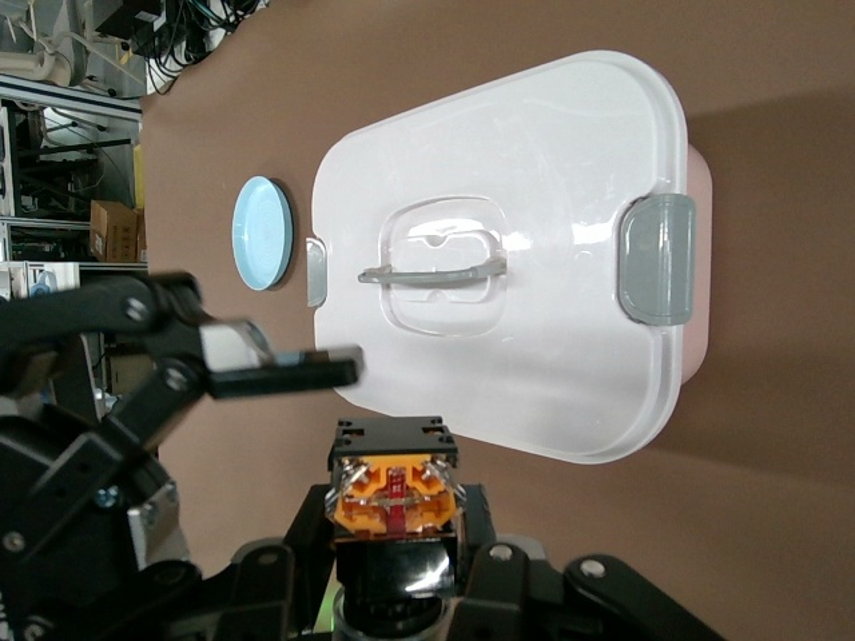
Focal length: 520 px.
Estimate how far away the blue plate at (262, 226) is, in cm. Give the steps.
Actual size ≈ 17.9 cm
Edge pixels: (263, 178), (263, 289)
Apparent size = 289 − 178 = 111 px
Distance from the camera = focal length × actual size ÷ apparent size = 520 × 17.9 ÷ 111 = 83.9 cm
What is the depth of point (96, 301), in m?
0.157
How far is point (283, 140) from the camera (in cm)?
80.8
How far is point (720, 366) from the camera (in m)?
0.383
